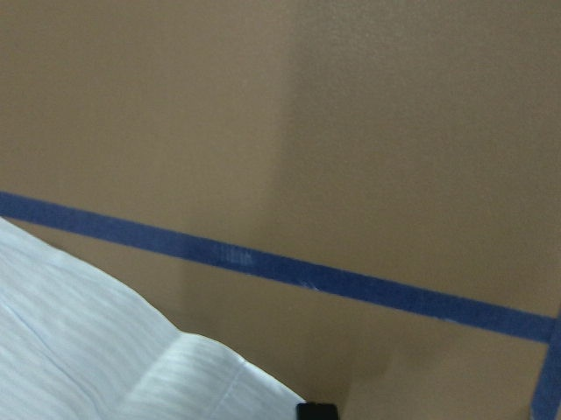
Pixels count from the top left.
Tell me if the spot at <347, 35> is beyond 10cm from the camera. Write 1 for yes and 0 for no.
1

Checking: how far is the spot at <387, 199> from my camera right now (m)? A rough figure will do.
approximately 0.15m

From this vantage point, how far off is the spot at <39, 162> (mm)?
approximately 159mm

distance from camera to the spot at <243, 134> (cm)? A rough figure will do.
approximately 15cm

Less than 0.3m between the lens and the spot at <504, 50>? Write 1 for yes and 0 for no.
1

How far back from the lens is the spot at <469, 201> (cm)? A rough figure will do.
approximately 14cm

